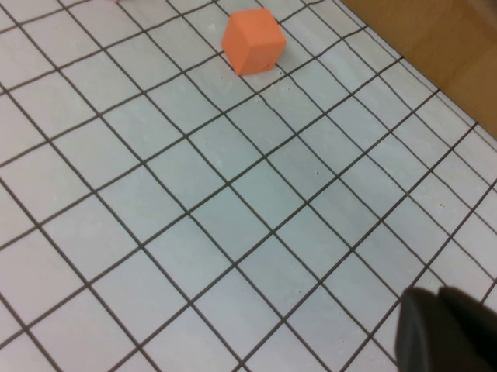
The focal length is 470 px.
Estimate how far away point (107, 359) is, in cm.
26.7
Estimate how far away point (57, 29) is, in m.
0.36
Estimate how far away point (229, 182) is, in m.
0.34
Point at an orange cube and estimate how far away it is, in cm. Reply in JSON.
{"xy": [253, 40], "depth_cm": 36.6}
